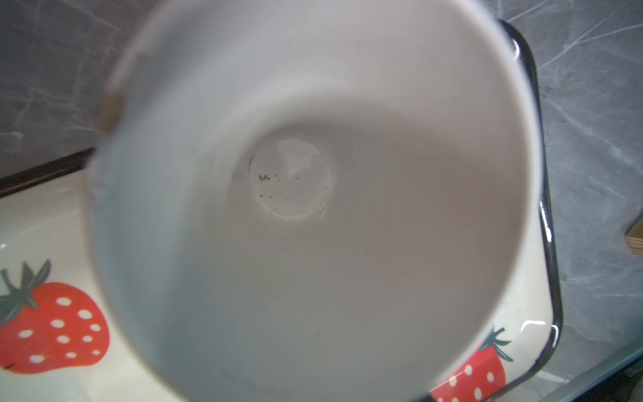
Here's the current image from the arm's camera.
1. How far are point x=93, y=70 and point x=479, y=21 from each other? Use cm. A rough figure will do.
Estimated: 17 cm.
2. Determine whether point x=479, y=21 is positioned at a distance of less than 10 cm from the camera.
yes
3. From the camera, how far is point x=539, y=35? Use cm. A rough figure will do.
Somewhere near 17 cm.
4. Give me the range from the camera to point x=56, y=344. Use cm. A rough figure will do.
About 13 cm.
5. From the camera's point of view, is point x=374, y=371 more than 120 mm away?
no
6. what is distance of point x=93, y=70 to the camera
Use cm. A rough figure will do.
Looks like 12 cm.
